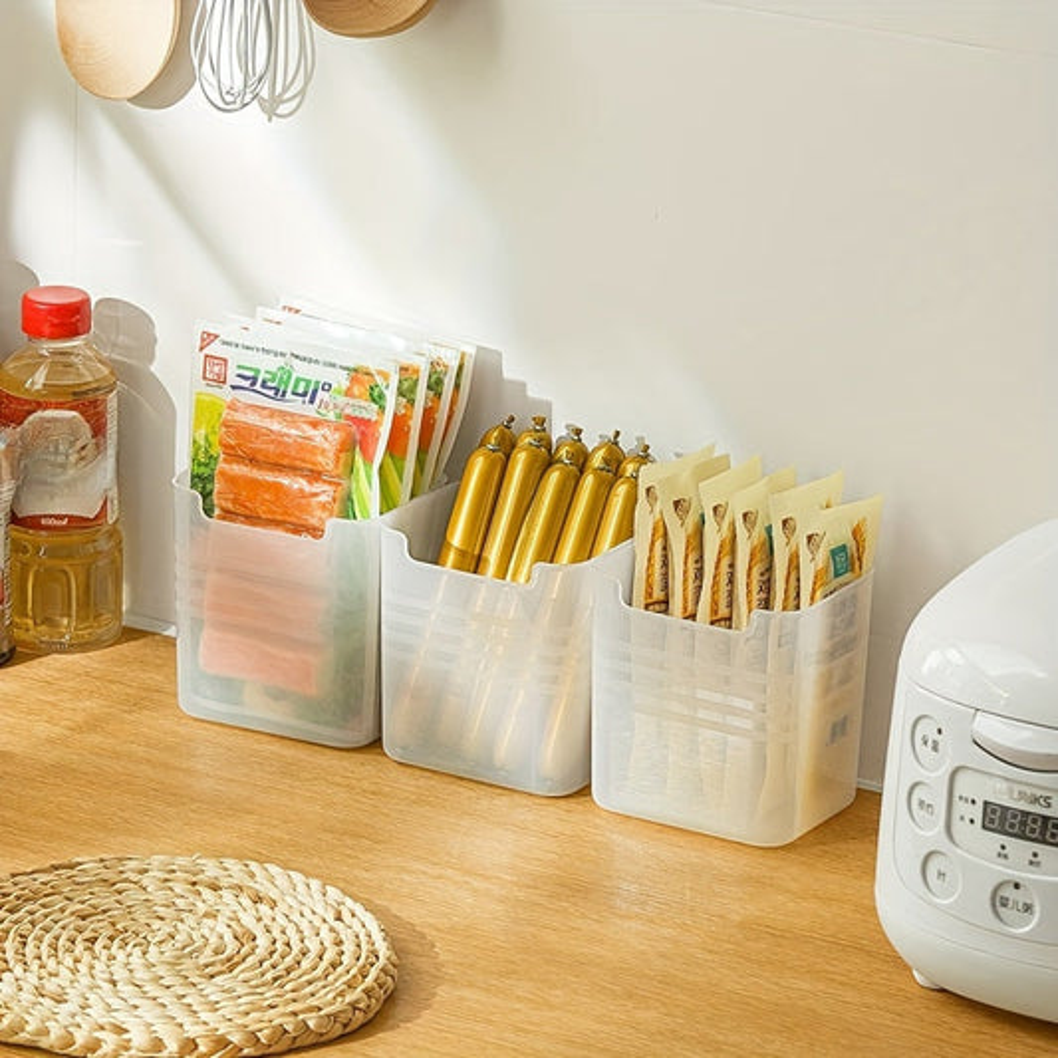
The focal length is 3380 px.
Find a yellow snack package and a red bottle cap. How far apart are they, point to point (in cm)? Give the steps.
Yellow snack package: pixel (721, 540), depth ≈ 173.6 cm
Red bottle cap: pixel (56, 312), depth ≈ 189.8 cm
Gap in the image plane ≈ 38.6 cm
Depth gap = 189.8 - 173.6 = 16.2 cm
Total distance = √(gap in the image plane² + depth gap²) = √(38.6² + 16.2²) = 41.9 cm
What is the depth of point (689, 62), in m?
1.768
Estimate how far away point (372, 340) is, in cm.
185.9
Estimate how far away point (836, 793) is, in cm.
180.5
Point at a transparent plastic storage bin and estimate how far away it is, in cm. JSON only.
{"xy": [489, 669], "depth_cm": 180.5}
